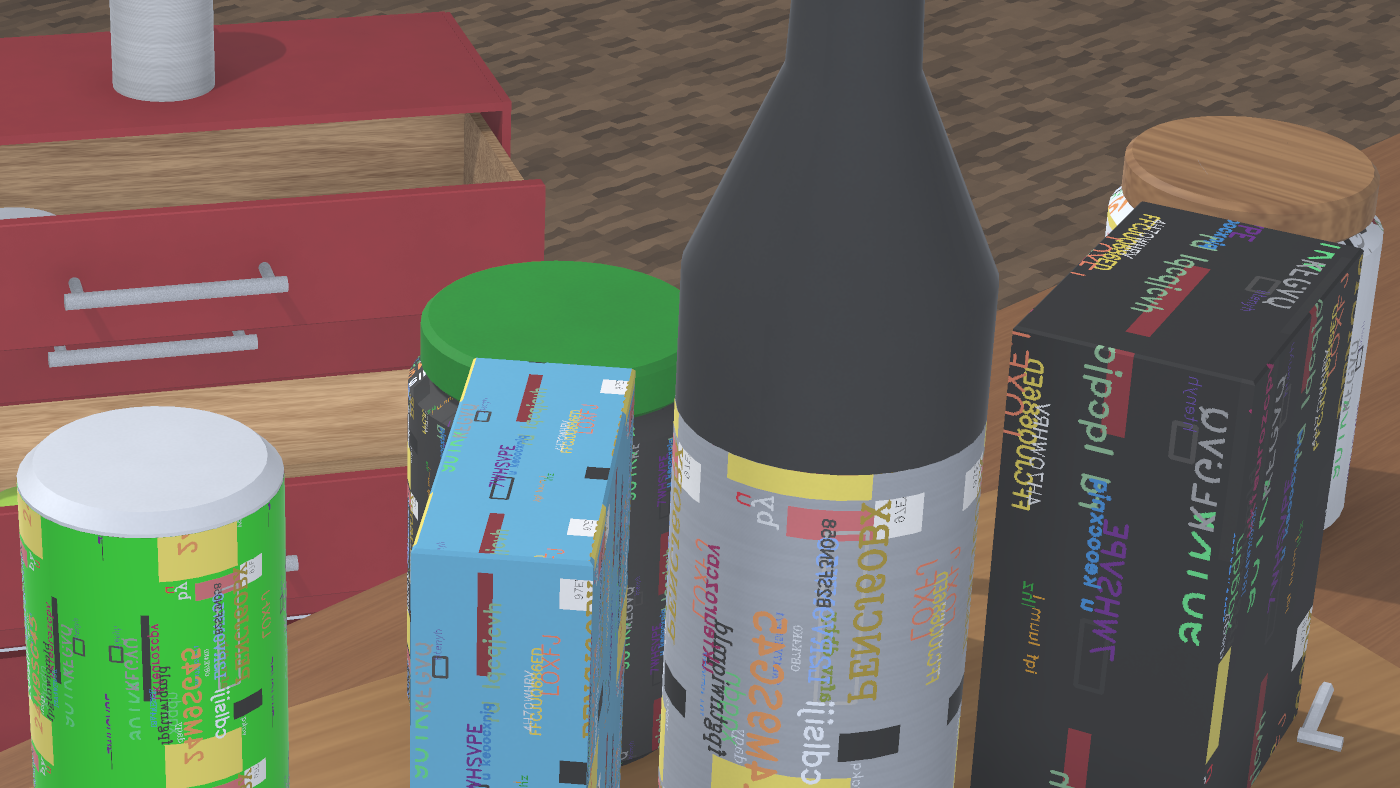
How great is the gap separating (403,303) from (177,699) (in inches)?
56.91

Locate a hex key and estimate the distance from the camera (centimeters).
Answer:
(1314, 721), 94.3 centimeters

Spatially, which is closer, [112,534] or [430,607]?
[430,607]

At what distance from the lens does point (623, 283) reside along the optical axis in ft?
2.971

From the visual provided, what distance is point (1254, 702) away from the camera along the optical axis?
2.930 feet

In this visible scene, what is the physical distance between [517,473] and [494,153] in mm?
1654

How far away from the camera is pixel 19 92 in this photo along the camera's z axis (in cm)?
232.1

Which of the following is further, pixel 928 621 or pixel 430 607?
pixel 928 621

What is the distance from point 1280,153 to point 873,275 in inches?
12.94

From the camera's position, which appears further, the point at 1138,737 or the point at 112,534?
the point at 1138,737

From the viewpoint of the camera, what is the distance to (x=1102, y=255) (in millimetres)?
874

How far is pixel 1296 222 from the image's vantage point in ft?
3.242

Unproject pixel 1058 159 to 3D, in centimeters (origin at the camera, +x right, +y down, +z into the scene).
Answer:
(40.9, -26.7, 368.2)

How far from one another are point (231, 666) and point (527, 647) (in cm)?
16.5

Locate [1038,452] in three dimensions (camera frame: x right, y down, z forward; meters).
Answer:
(0.088, 0.015, 0.841)

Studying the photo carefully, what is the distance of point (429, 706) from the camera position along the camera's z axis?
670 mm

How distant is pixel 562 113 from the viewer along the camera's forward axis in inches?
147.49

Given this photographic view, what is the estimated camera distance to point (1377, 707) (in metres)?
0.959
